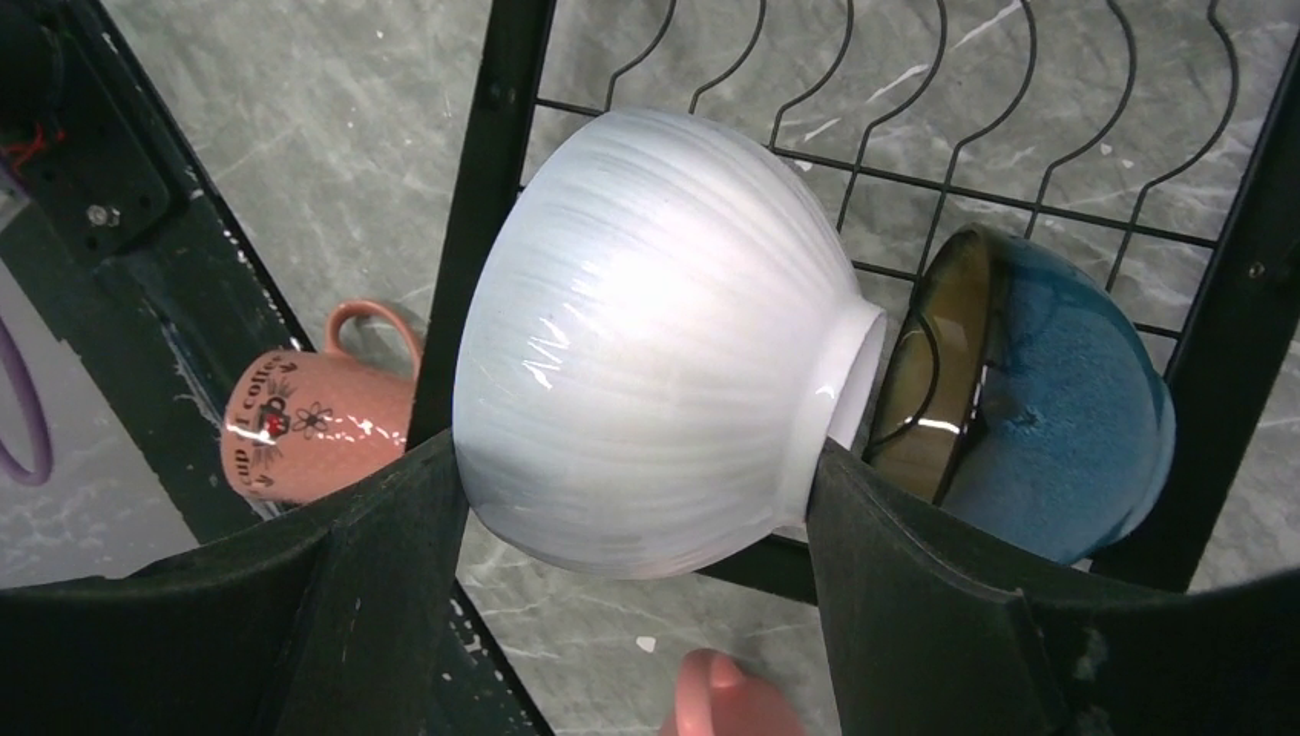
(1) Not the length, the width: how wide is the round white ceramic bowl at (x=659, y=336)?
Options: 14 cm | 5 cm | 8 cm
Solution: 8 cm
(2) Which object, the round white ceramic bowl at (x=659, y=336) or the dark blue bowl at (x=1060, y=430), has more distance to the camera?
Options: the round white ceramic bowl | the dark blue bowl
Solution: the dark blue bowl
